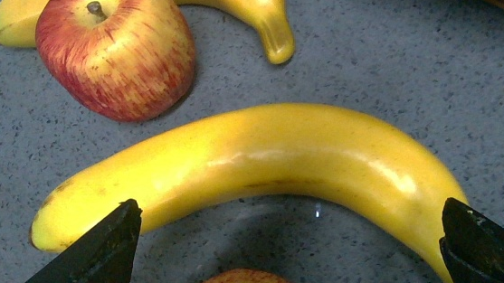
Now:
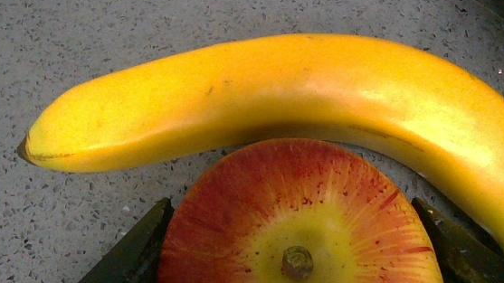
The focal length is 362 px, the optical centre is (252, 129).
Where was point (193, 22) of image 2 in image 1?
out of view
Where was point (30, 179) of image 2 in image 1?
[0, 62]
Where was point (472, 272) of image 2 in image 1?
on the gripper
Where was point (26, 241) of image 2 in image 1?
[0, 91]
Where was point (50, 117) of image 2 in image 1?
[0, 7]
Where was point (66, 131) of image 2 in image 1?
[9, 12]
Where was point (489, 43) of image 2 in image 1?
out of view
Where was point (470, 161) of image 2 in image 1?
out of view
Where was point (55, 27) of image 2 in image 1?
out of view
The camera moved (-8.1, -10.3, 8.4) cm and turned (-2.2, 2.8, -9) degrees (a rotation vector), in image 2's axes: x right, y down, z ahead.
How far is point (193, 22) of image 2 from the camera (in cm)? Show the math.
In image 1: out of view, so can't triangulate
Depth ≈ 17.5 cm
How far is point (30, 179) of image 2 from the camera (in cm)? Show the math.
In image 1: (0, 62)
Lens distortion: small
With the camera's turn undone = (0, 62) rotated by (2.2, -2.8, 9) degrees = (-14, 3)
Disparity in y = 3 − 179 = -176 px
Pixels from centre = 3 − 129 = -126 px
Depth = (focal length × move down − pixels from centre × move ahead) ÷ disparity = (362 × (-10.3) − (-126) × 8.4) ÷ (-176) = (-3728.6 − (-1058.4)) ÷ (-176) = -2670.2 ÷ (-176) = 15.2 cm
